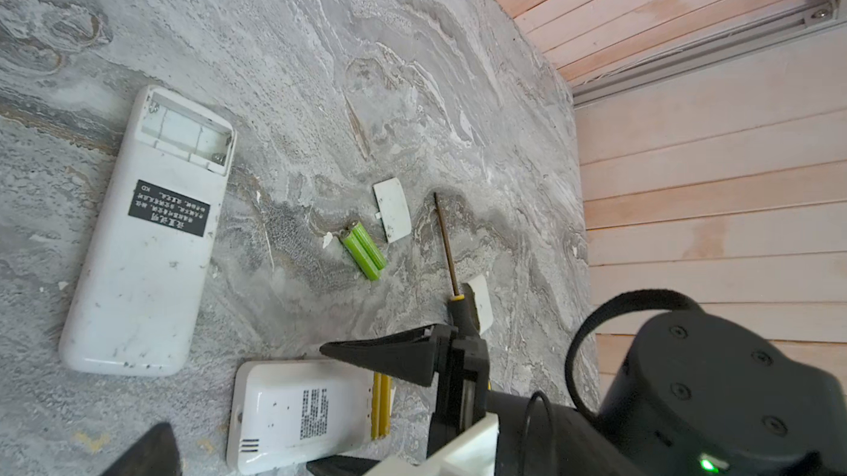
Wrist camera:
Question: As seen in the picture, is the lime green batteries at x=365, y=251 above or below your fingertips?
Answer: Above.

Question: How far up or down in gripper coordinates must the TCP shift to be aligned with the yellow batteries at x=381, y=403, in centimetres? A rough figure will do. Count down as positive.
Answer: +16

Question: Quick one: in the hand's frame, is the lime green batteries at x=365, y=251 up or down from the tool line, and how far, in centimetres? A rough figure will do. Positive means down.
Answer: +8

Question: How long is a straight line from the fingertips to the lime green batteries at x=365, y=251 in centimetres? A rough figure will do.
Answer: 22

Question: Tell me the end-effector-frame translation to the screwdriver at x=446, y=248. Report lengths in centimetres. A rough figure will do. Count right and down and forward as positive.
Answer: (+9, +13, +28)

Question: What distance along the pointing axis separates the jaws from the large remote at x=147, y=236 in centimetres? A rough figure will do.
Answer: 11

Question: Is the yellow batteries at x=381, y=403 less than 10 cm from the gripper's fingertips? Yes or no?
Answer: No.

